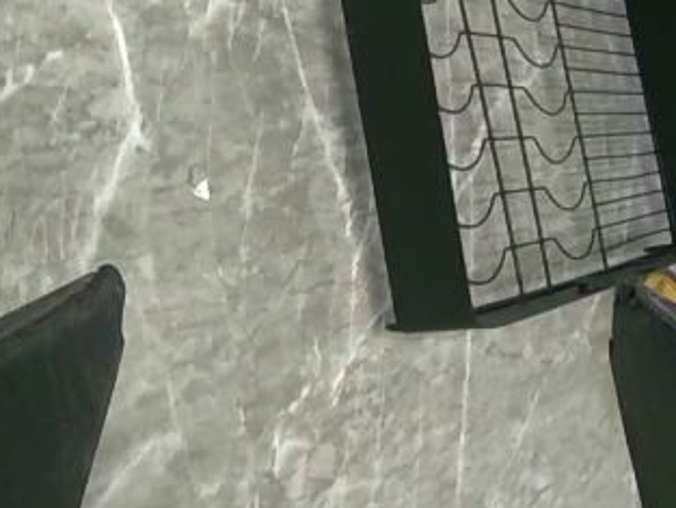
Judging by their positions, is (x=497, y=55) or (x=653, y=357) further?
(x=497, y=55)

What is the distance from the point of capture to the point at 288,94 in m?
0.44

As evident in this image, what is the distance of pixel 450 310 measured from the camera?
0.42m

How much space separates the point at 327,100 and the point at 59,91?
0.16 meters

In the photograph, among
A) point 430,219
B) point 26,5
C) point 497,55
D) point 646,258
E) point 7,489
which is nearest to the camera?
point 7,489

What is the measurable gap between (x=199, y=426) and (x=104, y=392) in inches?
9.24

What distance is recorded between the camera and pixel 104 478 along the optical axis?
34.2cm

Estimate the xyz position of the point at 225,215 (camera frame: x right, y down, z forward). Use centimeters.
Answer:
(-5.2, -1.9, 40.2)

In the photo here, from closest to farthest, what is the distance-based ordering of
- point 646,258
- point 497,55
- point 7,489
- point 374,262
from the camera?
point 7,489 < point 374,262 < point 497,55 < point 646,258

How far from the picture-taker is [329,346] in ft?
1.44

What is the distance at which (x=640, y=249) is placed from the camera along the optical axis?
691 mm

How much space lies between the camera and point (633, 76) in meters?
0.73

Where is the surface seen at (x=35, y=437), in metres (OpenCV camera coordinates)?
(-0.041, 0.025, 0.120)

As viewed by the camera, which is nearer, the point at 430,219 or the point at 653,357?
the point at 653,357

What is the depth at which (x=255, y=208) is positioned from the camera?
1.364 ft

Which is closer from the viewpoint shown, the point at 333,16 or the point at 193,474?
the point at 193,474

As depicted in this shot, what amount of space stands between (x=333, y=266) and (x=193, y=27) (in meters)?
0.14

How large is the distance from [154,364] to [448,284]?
14.8 centimetres

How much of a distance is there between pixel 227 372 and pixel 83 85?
14.0 centimetres

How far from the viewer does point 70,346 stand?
13.1 centimetres

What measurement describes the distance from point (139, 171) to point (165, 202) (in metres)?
0.02

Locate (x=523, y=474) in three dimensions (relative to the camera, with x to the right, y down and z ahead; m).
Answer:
(0.121, 0.142, 0.550)

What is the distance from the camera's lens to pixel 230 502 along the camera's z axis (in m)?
0.38
